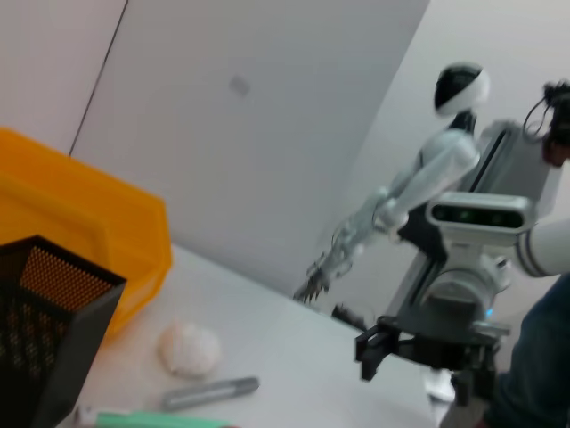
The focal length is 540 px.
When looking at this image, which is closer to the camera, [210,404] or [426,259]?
[210,404]

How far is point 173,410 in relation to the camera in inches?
16.94

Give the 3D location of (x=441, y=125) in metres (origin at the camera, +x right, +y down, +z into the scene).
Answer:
(0.724, -0.407, 2.438)

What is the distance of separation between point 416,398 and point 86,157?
1.899 feet

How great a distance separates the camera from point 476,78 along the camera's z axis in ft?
6.404

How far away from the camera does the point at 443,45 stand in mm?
2375

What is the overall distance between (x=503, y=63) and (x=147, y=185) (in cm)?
205.7

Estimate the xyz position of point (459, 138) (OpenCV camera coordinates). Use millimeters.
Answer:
(613, -265, 1861)

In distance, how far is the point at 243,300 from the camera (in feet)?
2.339

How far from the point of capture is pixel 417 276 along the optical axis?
80.22 inches

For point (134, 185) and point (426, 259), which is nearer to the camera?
point (134, 185)

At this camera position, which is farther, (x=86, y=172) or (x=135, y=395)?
(x=86, y=172)

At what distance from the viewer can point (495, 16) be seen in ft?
7.750

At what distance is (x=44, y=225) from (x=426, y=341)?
31.8 centimetres

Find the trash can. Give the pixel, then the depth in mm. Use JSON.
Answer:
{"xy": [79, 232], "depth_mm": 421}

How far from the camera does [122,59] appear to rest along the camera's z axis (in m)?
0.805

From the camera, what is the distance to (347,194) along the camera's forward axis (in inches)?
98.89

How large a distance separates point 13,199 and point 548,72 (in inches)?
98.18
